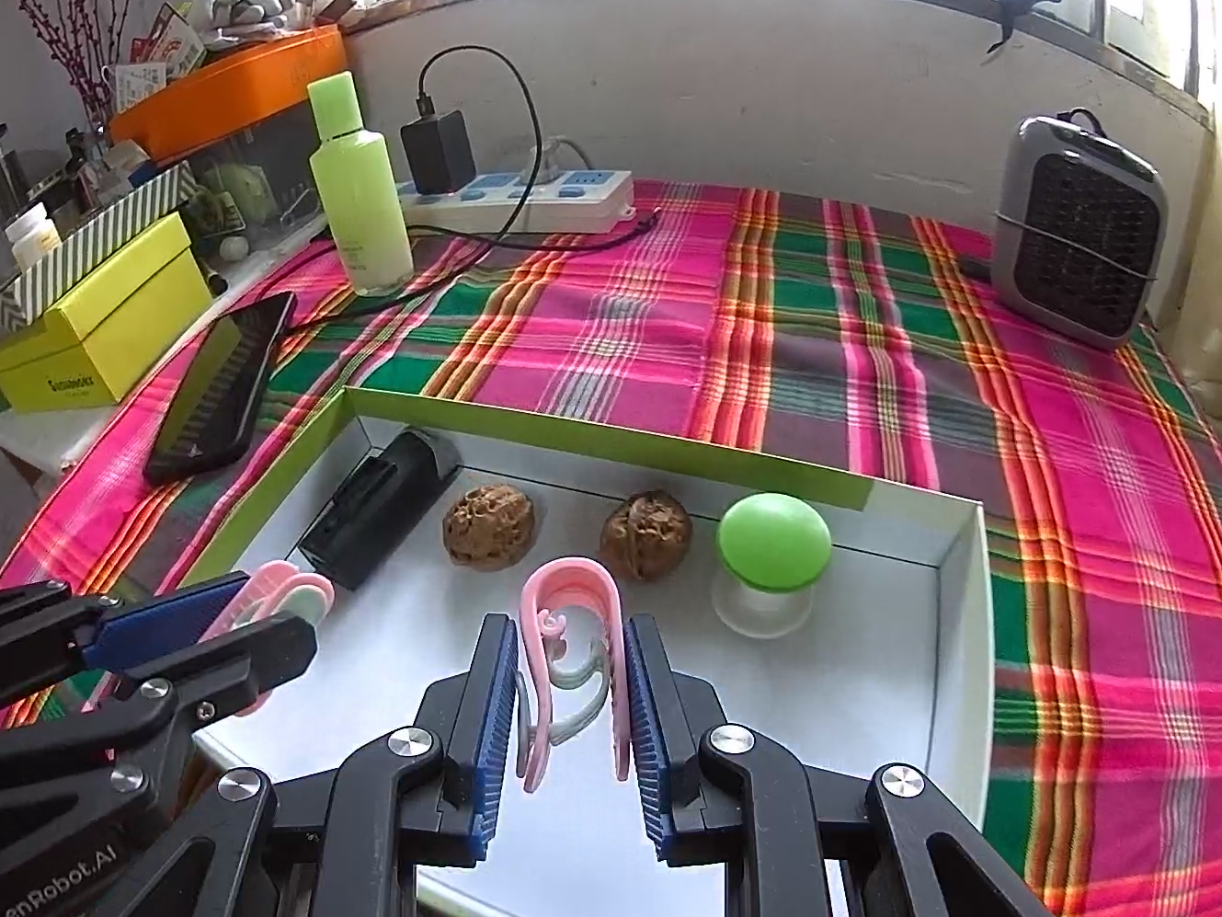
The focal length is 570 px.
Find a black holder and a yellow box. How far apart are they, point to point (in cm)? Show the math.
Black holder: at (381, 508), depth ≈ 19.9 cm
Yellow box: at (98, 334), depth ≈ 30.9 cm
Difference across the image ≈ 31.1 cm
Depth difference = 30.9 − 19.9 = 11.0 cm
Distance = √(difference across the image² + depth difference²) = √(31.1² + 11.0²) = 33.0 cm
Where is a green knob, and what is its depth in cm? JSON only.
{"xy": [774, 543], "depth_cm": 14.8}
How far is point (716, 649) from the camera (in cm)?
16.2
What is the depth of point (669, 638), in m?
0.167
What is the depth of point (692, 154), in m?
0.472
